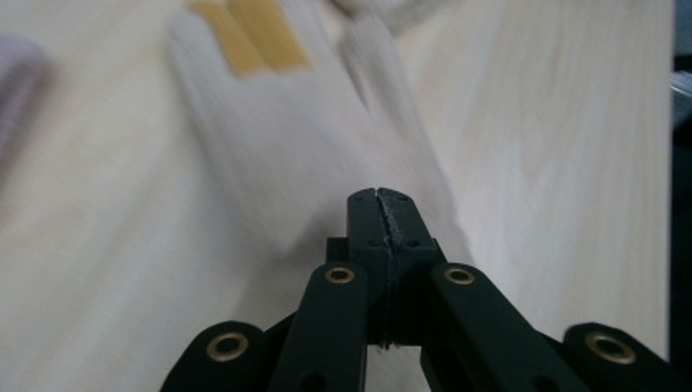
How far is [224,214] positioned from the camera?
143mm

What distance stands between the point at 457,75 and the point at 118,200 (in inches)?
6.65

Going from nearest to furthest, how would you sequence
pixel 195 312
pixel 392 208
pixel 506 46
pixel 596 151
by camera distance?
pixel 392 208
pixel 195 312
pixel 596 151
pixel 506 46

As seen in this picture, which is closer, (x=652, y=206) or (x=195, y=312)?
(x=195, y=312)

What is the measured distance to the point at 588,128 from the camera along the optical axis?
0.182 m

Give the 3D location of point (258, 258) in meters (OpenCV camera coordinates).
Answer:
(-0.034, 0.024, 0.138)

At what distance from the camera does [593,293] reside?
0.489 feet

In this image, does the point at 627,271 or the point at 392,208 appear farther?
the point at 627,271

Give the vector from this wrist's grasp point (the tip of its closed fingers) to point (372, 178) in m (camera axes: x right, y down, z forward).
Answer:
(0.001, -0.015, 0.034)

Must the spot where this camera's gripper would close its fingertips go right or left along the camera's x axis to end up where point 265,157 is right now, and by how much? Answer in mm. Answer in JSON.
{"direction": "left", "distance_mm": 42}

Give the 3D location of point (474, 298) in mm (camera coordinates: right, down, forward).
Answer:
(23, 19, 65)

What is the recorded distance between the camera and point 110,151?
0.147m

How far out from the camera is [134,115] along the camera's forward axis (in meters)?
0.155

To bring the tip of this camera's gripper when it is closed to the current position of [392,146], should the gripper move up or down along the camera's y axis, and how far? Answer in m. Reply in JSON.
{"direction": "up", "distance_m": 0.030}

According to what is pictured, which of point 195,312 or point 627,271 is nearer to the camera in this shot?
point 195,312

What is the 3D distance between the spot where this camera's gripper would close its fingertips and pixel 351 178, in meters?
0.034

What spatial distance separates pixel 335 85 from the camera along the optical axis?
169 millimetres

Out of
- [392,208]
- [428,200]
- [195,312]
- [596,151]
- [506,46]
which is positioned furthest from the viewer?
[506,46]

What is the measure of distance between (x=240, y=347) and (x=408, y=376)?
8.6cm

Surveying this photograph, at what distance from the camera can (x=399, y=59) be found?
0.591 feet

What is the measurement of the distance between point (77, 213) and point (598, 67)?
0.879 ft

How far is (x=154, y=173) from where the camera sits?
0.146 metres

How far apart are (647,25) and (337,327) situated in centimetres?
27.9

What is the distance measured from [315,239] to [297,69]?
87 mm

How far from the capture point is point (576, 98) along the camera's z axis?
0.189m

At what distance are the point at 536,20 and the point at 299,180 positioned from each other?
179 mm

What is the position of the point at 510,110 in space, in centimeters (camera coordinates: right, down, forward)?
(8.4, -4.4, 18.1)
